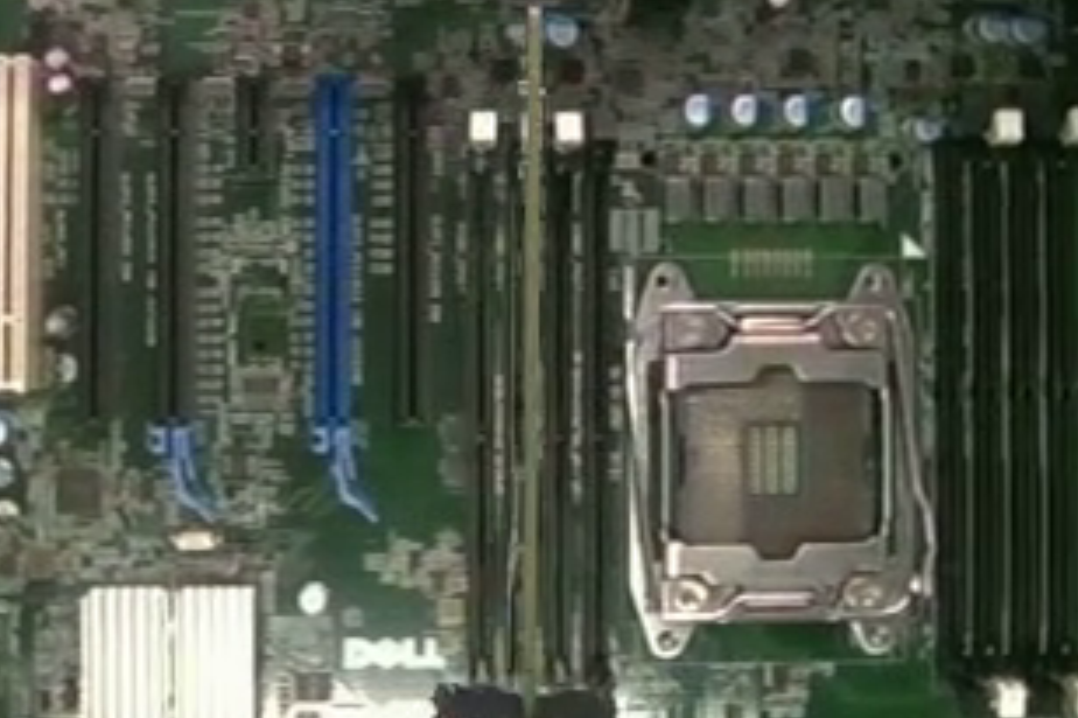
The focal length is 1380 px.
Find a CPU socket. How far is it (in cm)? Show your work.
Location: (778, 495)
Endpoints: (772, 303), (782, 621)
Apparent span = √((782 − 772)² + (621 − 303)²) = 318 px
True span ≈ 8.3 cm
Distance = focal length × true span / apparent span = 1380 × 8.3 / 318 = 36.0 cm
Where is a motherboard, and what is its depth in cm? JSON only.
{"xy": [397, 450], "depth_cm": 36.2}
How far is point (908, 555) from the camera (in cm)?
36.3
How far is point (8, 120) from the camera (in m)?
0.35
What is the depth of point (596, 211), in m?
0.36
